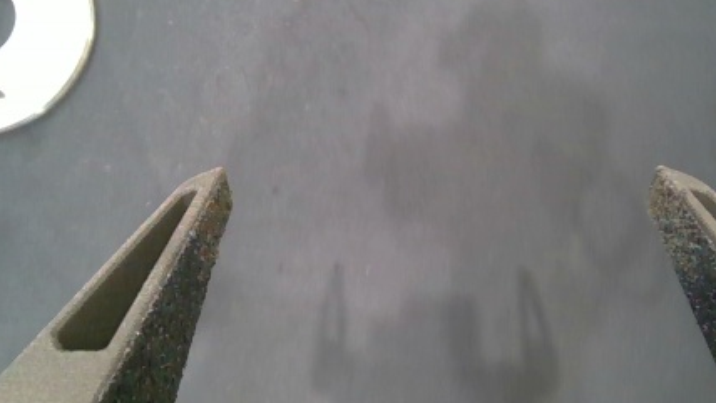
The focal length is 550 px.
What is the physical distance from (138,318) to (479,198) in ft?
0.811

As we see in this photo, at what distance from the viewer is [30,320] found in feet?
1.069

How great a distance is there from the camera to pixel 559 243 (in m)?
0.298

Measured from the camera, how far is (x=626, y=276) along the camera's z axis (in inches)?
11.47

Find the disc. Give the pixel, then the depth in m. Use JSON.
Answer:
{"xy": [47, 59], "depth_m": 0.341}

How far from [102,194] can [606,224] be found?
0.964 ft

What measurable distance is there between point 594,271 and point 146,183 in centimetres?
26.4

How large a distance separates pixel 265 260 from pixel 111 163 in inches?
4.42

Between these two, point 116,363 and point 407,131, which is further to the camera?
point 407,131

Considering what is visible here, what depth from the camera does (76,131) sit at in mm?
341

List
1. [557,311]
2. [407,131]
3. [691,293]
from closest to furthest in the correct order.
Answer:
[691,293], [557,311], [407,131]

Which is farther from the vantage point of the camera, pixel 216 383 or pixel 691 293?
pixel 216 383

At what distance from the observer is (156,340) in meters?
0.087

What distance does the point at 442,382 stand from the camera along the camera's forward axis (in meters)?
0.294

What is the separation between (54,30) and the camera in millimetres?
344

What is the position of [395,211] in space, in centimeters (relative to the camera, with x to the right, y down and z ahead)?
(2.2, 0.6, 31.2)

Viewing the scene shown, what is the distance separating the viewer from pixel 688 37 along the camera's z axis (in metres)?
0.307

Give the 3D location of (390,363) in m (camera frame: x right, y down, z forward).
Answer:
(0.019, 0.090, 0.299)
